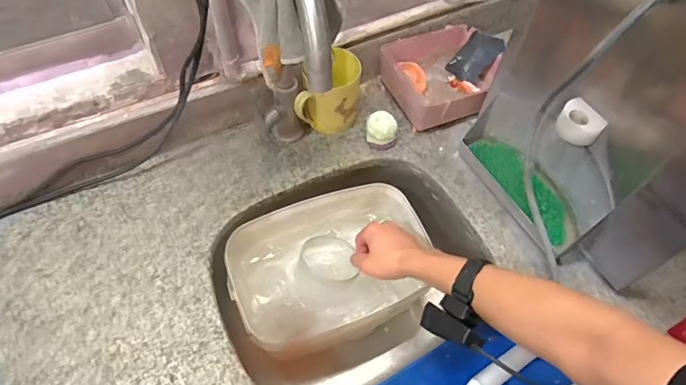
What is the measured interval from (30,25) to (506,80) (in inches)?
23.06

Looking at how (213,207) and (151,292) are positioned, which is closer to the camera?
(151,292)

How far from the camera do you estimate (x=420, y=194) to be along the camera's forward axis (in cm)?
75.8

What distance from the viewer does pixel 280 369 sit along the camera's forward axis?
0.694 m

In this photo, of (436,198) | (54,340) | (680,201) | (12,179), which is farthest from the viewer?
(436,198)

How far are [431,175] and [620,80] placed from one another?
0.895ft

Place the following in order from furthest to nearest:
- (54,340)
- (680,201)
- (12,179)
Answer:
(12,179) → (54,340) → (680,201)

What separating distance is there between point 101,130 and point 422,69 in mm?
499

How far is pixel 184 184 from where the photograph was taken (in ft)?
2.196

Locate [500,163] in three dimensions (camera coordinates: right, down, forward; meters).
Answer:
(0.238, -0.043, 0.687)

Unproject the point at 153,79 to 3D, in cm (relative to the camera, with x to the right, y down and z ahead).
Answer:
(-25.2, -15.1, 62.9)

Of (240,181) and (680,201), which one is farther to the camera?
(240,181)

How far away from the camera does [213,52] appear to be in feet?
2.099

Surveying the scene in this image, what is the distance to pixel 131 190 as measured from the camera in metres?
0.660

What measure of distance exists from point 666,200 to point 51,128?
73.2 centimetres

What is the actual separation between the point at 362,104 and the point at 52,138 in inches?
17.36

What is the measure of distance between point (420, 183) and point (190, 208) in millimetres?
353

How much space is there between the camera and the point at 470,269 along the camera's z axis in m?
0.488

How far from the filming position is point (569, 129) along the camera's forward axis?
1.802 feet

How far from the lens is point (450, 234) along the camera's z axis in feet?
2.403

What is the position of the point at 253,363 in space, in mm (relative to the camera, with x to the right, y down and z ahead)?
(-133, 256, 686)

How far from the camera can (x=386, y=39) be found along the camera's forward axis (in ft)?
2.496

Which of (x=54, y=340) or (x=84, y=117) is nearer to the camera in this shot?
(x=54, y=340)
